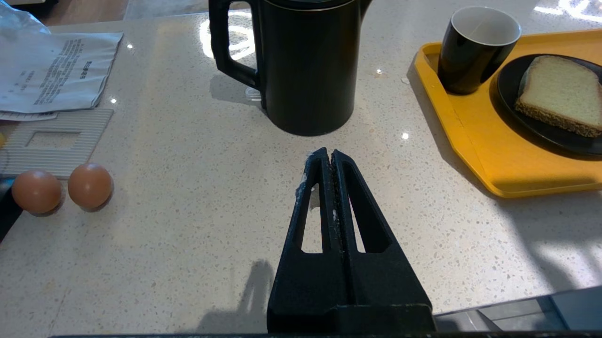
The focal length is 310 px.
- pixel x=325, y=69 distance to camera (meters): 0.339
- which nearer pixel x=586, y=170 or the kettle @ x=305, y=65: kettle @ x=305, y=65
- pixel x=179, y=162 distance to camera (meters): 0.401
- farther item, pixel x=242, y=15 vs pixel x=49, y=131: pixel x=242, y=15
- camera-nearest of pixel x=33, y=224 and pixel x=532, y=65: pixel x=33, y=224
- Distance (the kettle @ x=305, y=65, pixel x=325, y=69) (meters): 0.024
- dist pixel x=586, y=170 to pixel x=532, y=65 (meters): 0.178
